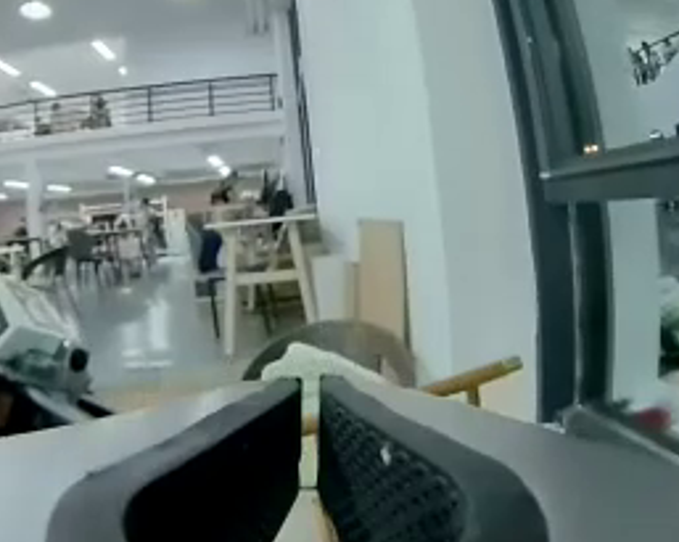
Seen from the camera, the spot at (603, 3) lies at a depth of 832 mm.
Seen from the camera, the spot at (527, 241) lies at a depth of 993 mm.
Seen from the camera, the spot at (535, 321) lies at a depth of 1031 mm.
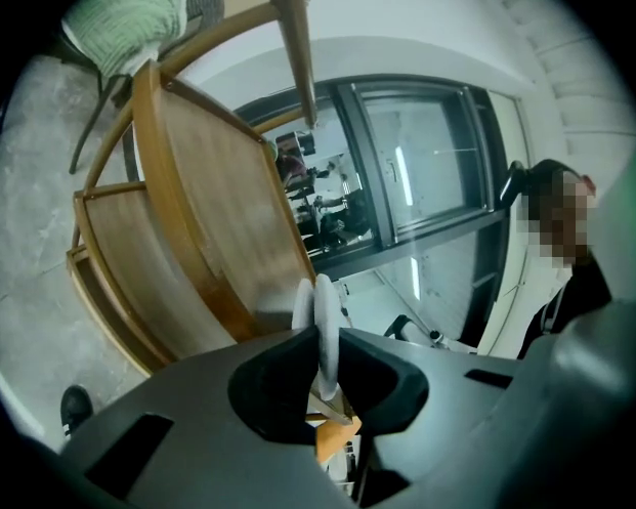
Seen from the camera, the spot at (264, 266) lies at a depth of 189 mm.
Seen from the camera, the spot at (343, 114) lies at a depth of 602 mm.
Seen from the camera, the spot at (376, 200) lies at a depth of 709 mm.
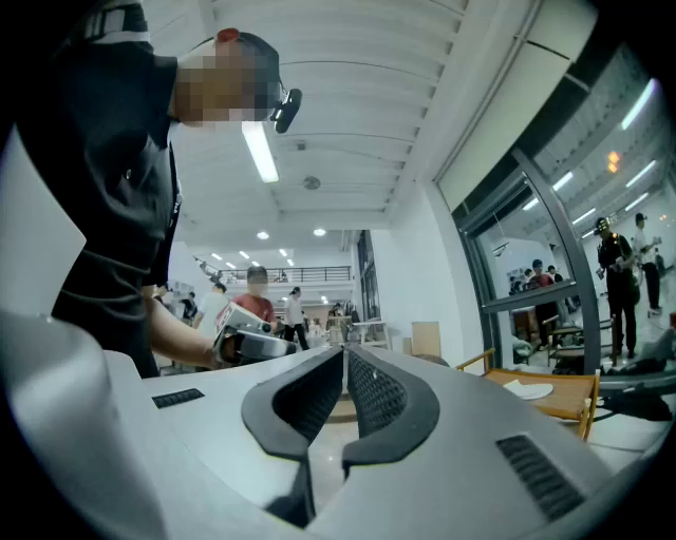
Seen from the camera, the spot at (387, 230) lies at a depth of 2923 mm.
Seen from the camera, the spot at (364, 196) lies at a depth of 2405 mm.
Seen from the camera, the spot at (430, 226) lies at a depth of 1587 mm.
